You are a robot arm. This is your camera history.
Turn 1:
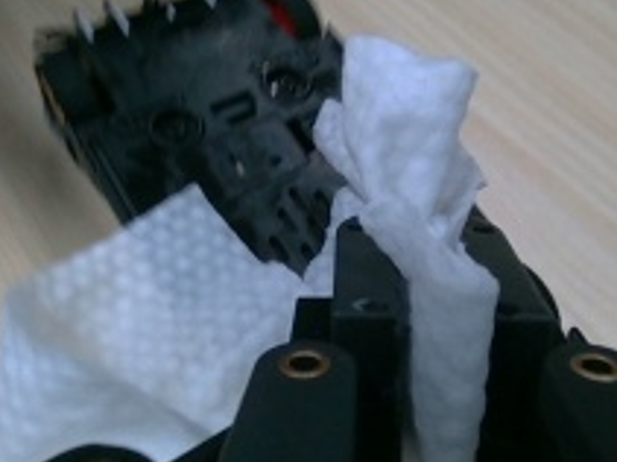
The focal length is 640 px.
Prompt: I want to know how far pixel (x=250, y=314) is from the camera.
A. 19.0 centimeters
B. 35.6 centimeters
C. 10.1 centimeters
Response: C

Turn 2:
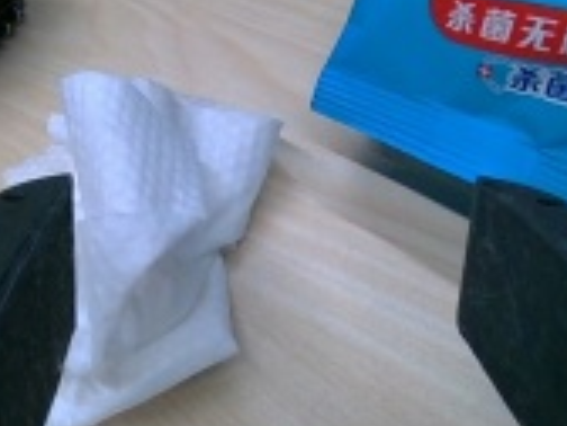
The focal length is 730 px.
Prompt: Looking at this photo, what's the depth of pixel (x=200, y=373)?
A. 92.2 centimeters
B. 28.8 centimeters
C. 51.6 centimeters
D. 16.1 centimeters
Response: D

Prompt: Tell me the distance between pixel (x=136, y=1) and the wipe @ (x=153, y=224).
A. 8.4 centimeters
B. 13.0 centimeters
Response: B

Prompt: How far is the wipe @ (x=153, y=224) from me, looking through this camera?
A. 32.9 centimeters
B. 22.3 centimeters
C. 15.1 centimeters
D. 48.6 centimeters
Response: C

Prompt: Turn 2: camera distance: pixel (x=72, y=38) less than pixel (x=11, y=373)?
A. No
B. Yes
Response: A

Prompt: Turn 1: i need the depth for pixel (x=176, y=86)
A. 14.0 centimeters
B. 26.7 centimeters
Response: A

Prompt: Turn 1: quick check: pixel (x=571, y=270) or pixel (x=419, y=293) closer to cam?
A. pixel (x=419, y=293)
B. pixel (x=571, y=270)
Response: A

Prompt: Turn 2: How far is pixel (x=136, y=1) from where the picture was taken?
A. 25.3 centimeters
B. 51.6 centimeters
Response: A

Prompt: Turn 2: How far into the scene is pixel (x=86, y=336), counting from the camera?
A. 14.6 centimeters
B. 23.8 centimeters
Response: A

